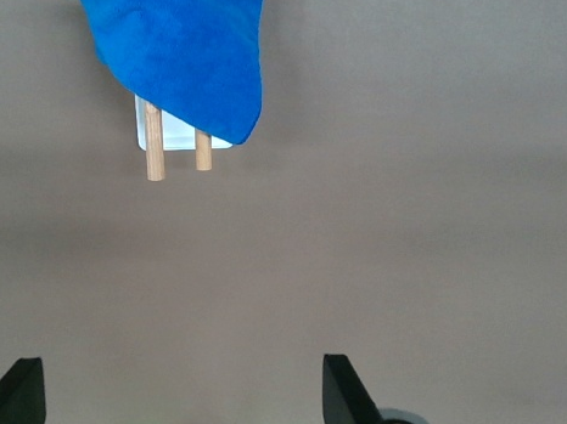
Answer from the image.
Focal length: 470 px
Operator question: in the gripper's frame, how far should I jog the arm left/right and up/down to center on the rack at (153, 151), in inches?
1.7 in left, 2.8 in up
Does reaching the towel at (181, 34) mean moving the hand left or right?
left
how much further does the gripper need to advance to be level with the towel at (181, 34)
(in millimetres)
213 mm
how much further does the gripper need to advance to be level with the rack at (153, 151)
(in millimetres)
241 mm
